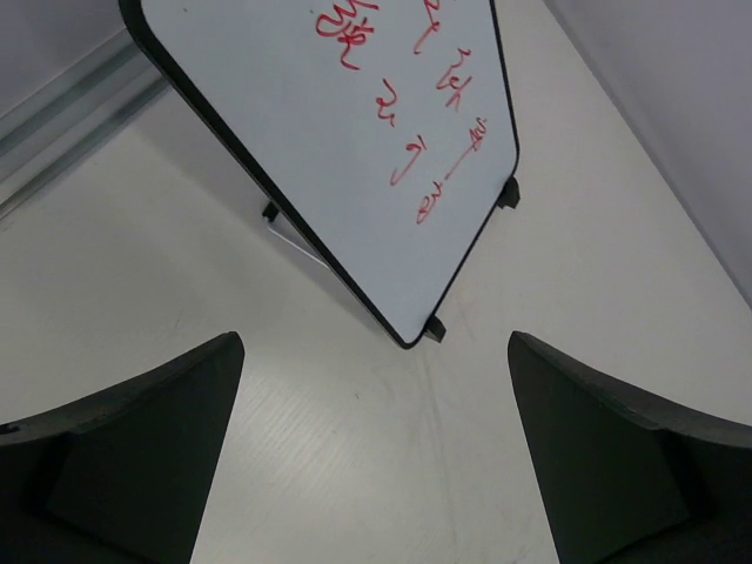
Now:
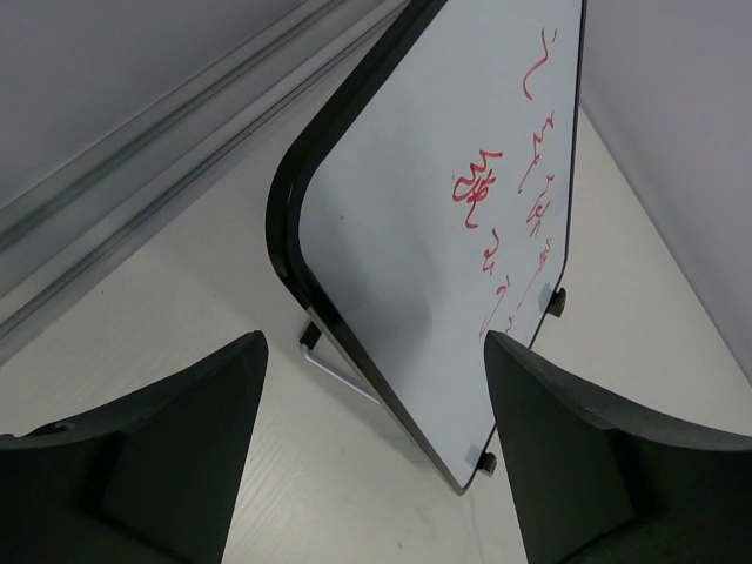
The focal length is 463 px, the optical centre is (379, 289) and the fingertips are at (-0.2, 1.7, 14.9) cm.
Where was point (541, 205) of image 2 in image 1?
[456, 77]
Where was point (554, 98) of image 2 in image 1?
out of view
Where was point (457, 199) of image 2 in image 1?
[323, 34]
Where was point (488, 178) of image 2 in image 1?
[362, 25]
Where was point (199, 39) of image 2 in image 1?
out of view
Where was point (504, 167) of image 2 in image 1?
[384, 21]
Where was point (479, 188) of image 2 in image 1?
[353, 32]
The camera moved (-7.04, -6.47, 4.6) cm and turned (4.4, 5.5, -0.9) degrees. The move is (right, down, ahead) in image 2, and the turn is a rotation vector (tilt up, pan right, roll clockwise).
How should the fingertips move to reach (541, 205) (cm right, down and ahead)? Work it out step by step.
Same point in image 1: (456, 77)
Lens distortion: small
Without the rotation = (456, 77) rotated by (-4.4, -5.5, 0.9) degrees = (412, 122)
Parallax in x = 412 - 541 = -129 px
Pixels from centre = 412 - 379 = 33 px
Depth = (focal length · move right - pixels from centre · move ahead) / parallax = (463 · (-7.04) - 33 · 4.6) / (-129) = (-3259.52 - 151.8) / (-129) = -3411.32 / (-129) = 26.4 cm
Right of the camera = (x - centre x) · depth / focal length = (541 - 379) · 26.4 / 463 = 9.2 cm
Down from the camera = (y - centre y) · depth / focal length = (205 - 289) · 26.4 / 463 = -4.8 cm
From the fingertips = (right, down, depth) - fingertips = (9.2, -4.8, 26.4) - (-0.2, 1.7, 14.9) = (9.4, -6.5, 11.5) cm
Would closing now pinch that exact spot? no
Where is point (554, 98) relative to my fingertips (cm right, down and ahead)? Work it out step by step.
Same point in image 1: out of view, so can't triangulate
Estimated depth ≈ 22.4 cm
Right of the camera ≈ 8.6 cm
Down from the camera ≈ -9.4 cm
From the fingertips = (right, down, depth) - fingertips = (8.6, -9.4, 22.4) - (-0.2, 1.7, 14.9) = (8.8, -11.1, 7.5) cm
Would closing now pinch that exact spot? no
